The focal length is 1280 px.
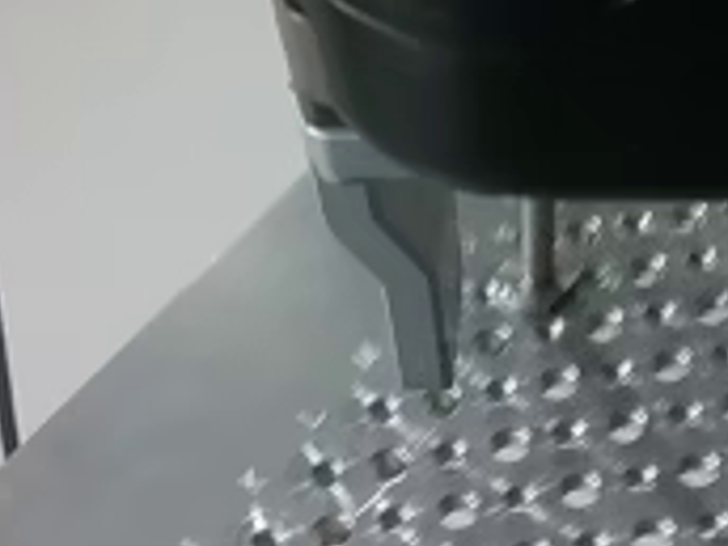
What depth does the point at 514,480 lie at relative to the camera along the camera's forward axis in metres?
0.296

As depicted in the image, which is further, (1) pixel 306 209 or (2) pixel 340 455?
(1) pixel 306 209

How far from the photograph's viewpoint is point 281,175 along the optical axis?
355 mm

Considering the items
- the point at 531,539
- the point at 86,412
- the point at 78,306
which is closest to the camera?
the point at 531,539

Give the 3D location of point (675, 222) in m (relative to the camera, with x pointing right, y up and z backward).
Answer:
(0.081, 0.014, -0.329)

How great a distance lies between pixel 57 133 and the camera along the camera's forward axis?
37.1cm

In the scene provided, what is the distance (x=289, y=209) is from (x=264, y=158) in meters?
0.021

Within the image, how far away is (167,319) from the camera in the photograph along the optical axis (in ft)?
1.082

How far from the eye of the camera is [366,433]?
1.007ft

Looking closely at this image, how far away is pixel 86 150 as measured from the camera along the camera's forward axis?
0.367 m

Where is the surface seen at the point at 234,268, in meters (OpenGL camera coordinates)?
(-0.032, 0.001, -0.337)

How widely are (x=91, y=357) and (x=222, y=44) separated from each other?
10.4 cm

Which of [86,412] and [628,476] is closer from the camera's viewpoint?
[628,476]

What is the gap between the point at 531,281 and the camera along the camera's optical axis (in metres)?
0.315

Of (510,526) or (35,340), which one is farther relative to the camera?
(35,340)

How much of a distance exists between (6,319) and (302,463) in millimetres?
88

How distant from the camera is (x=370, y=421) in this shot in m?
0.309

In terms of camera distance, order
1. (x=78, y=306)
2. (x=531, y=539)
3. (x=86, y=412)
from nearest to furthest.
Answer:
1. (x=531, y=539)
2. (x=86, y=412)
3. (x=78, y=306)

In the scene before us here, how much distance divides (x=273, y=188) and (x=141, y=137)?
1.61 inches

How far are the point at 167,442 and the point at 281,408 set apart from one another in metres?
0.027

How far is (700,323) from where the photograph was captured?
311mm

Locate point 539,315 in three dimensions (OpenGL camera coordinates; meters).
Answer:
(0.043, -0.011, -0.318)

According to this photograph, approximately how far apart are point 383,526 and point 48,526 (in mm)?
74
